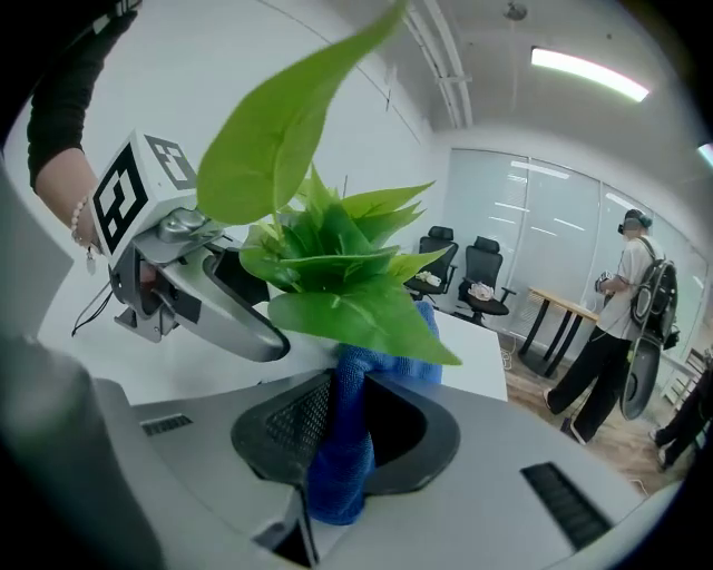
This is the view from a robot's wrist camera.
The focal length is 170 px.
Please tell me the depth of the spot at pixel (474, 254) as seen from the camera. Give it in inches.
71.4
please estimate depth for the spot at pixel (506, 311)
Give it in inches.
56.5
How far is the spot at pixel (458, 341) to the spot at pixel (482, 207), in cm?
238.9
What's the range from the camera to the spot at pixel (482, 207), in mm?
1771
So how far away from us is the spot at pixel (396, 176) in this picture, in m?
1.428
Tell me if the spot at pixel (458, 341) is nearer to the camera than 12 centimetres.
No.
